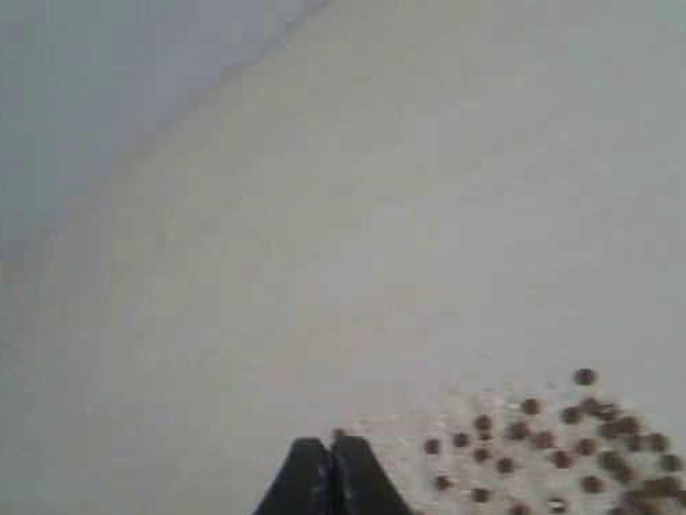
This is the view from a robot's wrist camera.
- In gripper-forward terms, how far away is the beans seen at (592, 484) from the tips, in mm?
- 151 mm forward.
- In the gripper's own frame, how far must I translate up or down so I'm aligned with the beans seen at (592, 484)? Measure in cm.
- For the arm to point straight at the beans seen at (592, 484), its up/down shift in the gripper's own frame is 10.8 cm down.
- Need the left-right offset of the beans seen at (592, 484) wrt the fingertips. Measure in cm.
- 11.8 cm to the right to line up with the beans seen at (592, 484).
